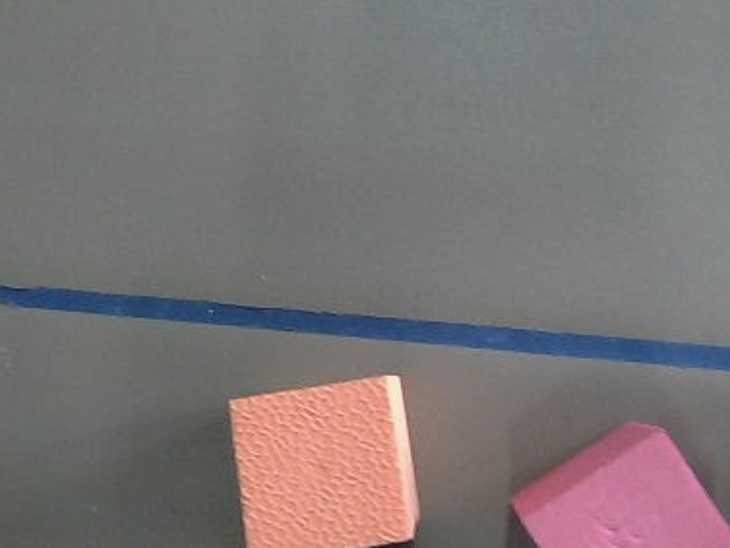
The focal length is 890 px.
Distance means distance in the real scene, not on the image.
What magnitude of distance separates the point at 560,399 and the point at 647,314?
0.051 metres

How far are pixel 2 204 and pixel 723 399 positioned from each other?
325 mm

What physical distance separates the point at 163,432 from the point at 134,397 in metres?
0.020

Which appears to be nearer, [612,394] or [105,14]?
[612,394]

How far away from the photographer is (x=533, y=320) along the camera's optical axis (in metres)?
0.378

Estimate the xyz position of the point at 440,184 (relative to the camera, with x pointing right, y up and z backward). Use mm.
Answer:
(33, 38, -389)

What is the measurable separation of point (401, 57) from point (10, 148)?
7.12 inches

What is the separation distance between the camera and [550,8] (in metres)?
0.393

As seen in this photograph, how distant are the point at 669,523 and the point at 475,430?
0.093 metres

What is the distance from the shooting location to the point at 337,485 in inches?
12.56

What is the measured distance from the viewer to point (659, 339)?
0.373 m

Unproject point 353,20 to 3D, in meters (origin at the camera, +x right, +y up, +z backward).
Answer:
(-0.005, 0.112, -0.400)

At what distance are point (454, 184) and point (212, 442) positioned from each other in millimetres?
153

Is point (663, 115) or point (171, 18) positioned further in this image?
point (171, 18)

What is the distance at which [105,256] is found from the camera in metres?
0.400

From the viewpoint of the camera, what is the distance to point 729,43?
384mm

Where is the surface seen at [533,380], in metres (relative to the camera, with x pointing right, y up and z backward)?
(0.071, -0.045, -0.375)

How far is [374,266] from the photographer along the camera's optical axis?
38.7 cm

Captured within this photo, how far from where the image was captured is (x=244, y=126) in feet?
1.312

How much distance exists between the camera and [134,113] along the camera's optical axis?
1.331 feet

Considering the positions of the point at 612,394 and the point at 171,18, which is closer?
the point at 612,394
